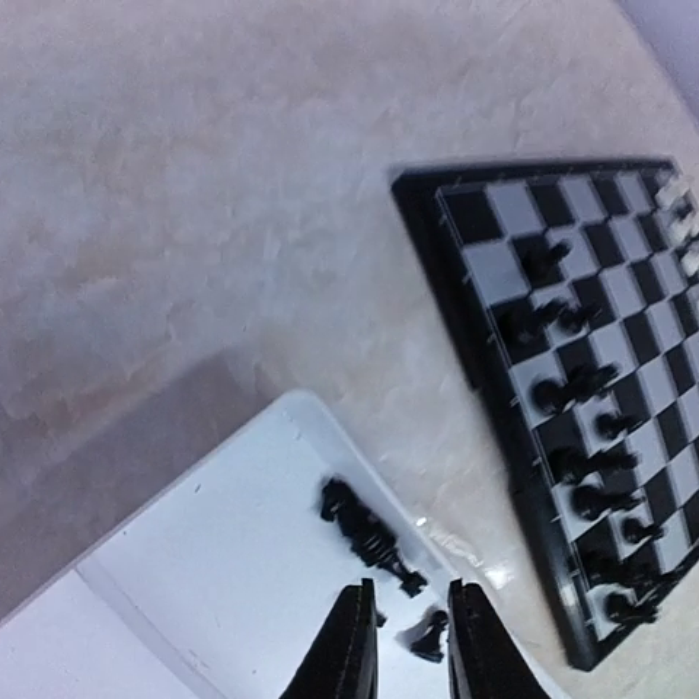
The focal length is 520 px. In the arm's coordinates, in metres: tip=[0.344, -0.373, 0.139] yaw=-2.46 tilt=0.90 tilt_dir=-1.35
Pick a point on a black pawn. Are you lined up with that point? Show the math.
Black pawn: pixel (427, 647)
Going straight down, the gripper lands at: (270, 560)
Error right in the image ~ 0.070 m
Error up in the image ~ -0.042 m
Image right, in the arm's axes = (cos(yaw), sin(yaw)) = (cos(-2.46), sin(-2.46)) = (-0.777, -0.630)
Image up, in the arm's axes = (-sin(yaw), cos(yaw)) = (0.630, -0.777)
Move = error right * image right + error up * image up = 0.070 * (-0.777, -0.630) + (-0.042) * (0.630, -0.777) = (-0.081, -0.011) m
Target = tip + move = (0.344, -0.373) + (-0.081, -0.011) = (0.263, -0.384) m
Distance to move = sqrt((-0.081)**2 + (-0.011)**2) = 0.082 m
Lined up (within 0.02 m)? 0.082 >= 0.02, so no
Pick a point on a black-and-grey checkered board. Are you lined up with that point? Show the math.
Black-and-grey checkered board: pixel (696, 474)
Going straight down, the gripper lands at: (270, 560)
Error right in the image ~ 0.268 m
Error up in the image ~ 0.032 m
Image right, in the arm's axes = (cos(yaw), sin(yaw)) = (cos(-2.46), sin(-2.46)) = (-0.777, -0.630)
Image up, in the arm's axes = (-sin(yaw), cos(yaw)) = (0.630, -0.777)
Move = error right * image right + error up * image up = 0.268 * (-0.777, -0.630) + 0.032 * (0.630, -0.777) = (-0.188, -0.194) m
Target = tip + move = (0.344, -0.373) + (-0.188, -0.194) = (0.156, -0.567) m
Distance to move = sqrt((-0.188)**2 + (-0.194)**2) = 0.270 m
Lined up (within 0.02 m)? 0.270 >= 0.02, so no
